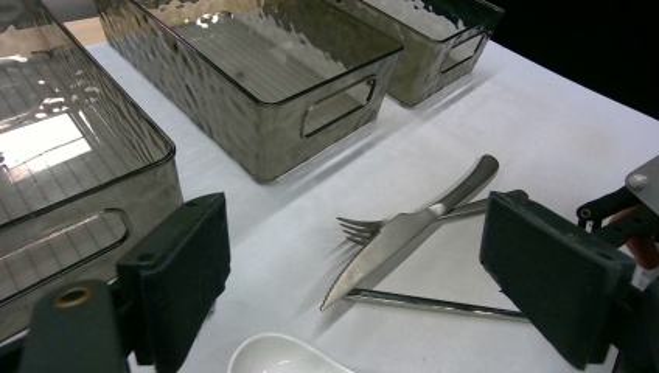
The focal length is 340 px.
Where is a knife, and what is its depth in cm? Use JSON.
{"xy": [407, 224], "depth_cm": 23.9}
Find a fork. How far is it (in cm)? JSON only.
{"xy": [359, 229], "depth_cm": 23.9}
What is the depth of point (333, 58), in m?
0.344
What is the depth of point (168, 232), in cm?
7.3
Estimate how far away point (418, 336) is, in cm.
20.2
